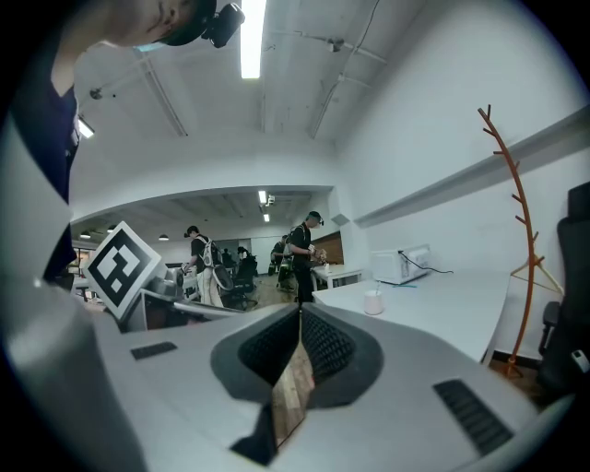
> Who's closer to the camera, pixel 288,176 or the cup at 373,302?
The cup at 373,302.
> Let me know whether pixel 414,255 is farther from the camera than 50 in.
Nope.
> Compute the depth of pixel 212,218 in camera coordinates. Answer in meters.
5.597 m.
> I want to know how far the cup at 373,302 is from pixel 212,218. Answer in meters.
6.589 m.
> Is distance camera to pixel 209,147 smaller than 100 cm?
Nope.
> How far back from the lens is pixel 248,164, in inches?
79.5 in.
